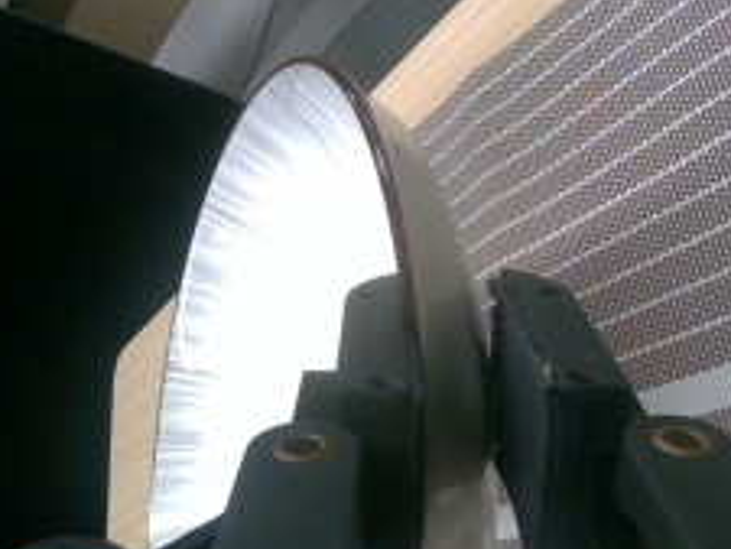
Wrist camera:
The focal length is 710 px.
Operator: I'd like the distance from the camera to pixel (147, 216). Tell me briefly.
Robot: Seen from the camera, pixel (147, 216) lies at a depth of 4.8 ft.
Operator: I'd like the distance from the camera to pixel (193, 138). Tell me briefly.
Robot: Seen from the camera, pixel (193, 138) lies at a depth of 4.7 ft.
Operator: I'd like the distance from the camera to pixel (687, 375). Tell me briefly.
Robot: Seen from the camera, pixel (687, 375) lies at a depth of 0.7 ft.
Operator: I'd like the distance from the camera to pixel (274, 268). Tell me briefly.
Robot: Seen from the camera, pixel (274, 268) lies at a depth of 0.7 ft.
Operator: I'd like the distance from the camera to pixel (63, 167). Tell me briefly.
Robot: Seen from the camera, pixel (63, 167) lies at a depth of 4.5 ft.
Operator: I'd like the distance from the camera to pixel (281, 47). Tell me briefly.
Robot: Seen from the camera, pixel (281, 47) lies at a depth of 6.2 ft.
